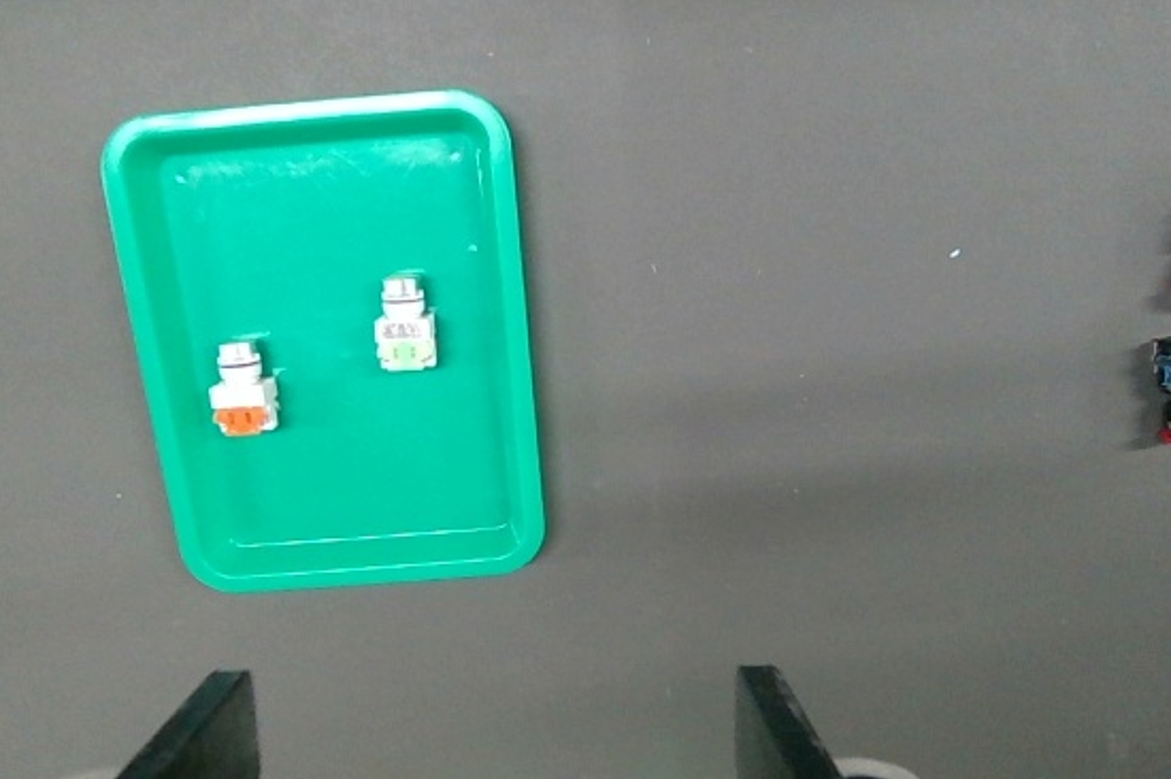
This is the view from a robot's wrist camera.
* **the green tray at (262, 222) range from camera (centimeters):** 56
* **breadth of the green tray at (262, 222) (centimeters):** 26
